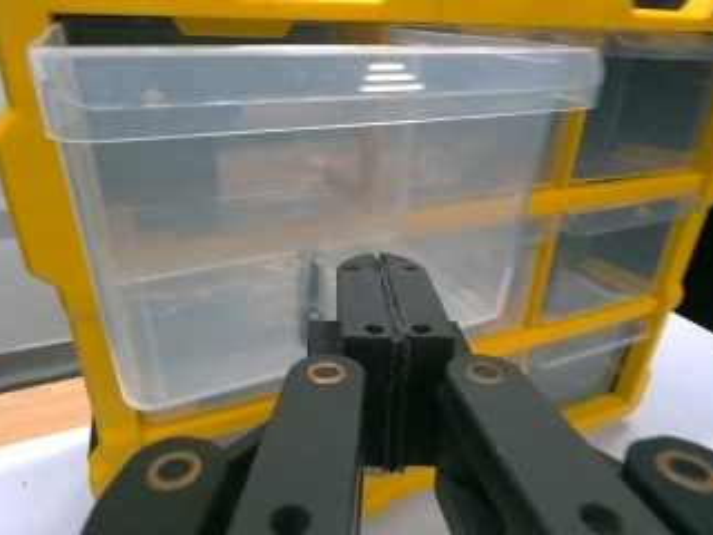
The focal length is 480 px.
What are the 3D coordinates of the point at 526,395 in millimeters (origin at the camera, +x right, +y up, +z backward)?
(24, -18, -71)

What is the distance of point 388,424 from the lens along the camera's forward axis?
0.289 ft

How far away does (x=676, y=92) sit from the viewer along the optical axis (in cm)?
29.8

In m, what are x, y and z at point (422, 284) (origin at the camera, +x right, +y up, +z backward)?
(0.014, -0.004, -0.106)

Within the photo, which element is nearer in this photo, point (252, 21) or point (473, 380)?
point (473, 380)

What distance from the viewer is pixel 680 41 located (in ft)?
0.862

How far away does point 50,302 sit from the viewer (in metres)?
1.283

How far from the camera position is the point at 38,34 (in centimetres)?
14.0

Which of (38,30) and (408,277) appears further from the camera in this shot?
(38,30)

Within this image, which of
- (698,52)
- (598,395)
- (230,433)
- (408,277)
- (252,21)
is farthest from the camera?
(598,395)

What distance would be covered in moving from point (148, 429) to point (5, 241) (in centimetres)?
124.8

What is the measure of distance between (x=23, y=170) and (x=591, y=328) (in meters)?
0.345

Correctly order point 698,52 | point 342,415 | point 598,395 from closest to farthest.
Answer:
point 342,415, point 698,52, point 598,395

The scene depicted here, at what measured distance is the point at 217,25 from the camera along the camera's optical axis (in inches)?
6.44

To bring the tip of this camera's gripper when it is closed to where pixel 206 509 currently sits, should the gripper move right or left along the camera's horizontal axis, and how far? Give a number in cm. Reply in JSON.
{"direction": "left", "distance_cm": 2.0}

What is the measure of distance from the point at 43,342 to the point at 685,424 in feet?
4.878

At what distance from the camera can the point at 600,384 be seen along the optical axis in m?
0.401

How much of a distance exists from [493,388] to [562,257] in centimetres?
26.1

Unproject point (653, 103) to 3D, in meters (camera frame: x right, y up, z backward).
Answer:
(0.175, 0.097, -0.294)

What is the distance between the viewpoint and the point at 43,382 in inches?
52.14

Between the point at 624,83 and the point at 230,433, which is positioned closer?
the point at 230,433

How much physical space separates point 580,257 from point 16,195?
1.001 ft

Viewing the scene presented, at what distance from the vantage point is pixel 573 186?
0.949ft

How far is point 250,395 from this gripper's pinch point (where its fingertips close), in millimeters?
156

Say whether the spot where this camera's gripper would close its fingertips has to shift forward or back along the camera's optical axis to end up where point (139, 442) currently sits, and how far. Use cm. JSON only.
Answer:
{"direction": "forward", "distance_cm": 10.5}

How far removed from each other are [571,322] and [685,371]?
240mm

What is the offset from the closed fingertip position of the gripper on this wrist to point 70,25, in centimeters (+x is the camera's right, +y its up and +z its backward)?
(-9.4, 8.3, -3.2)
